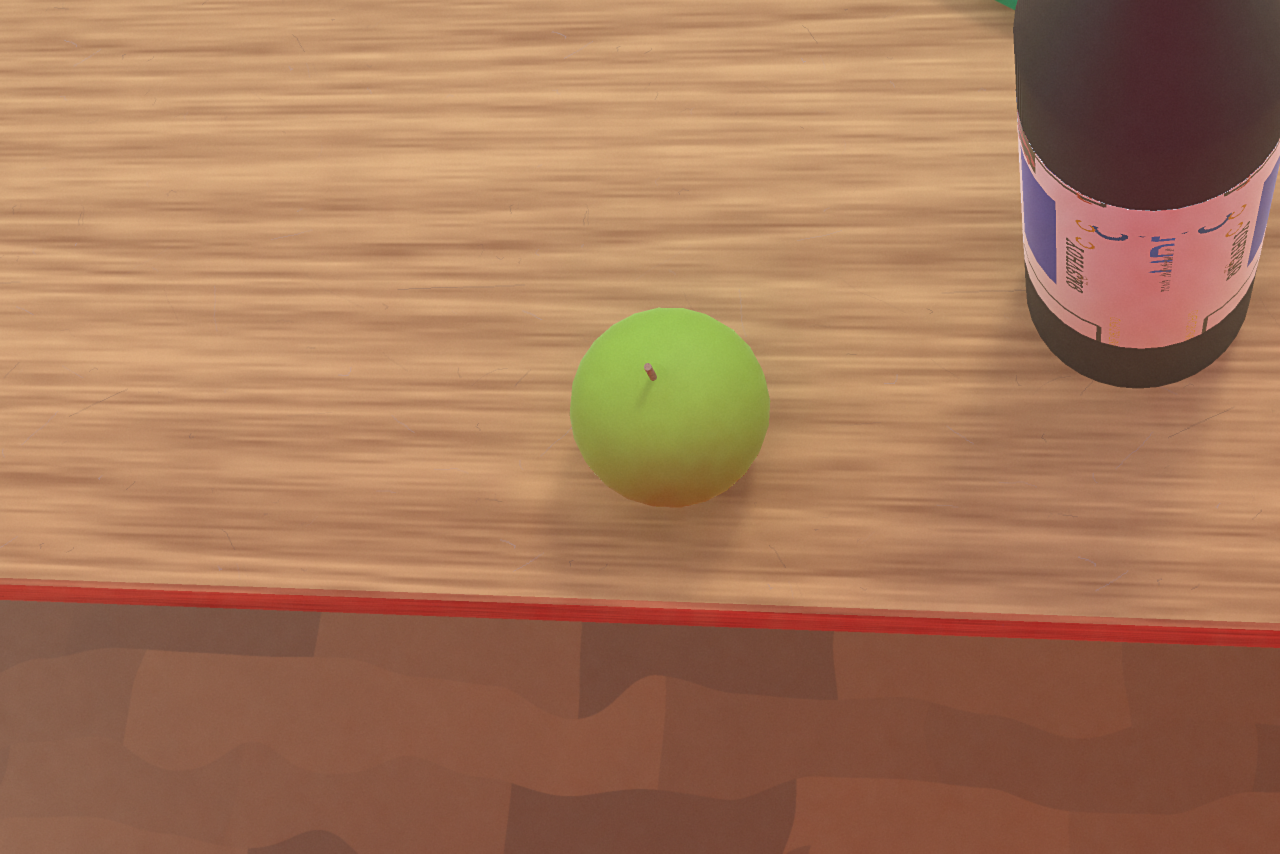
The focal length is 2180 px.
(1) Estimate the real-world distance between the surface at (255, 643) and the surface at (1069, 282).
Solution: Around 1.035 meters, point to point.
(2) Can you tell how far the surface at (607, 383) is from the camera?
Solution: Estimated at 0.712 meters.
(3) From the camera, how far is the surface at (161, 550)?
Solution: Around 0.788 meters.
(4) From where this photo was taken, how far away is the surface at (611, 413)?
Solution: 0.710 meters.
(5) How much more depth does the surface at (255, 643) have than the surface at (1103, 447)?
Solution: Roughly 0.863 meters.
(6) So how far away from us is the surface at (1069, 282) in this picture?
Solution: Somewhere near 0.674 meters.
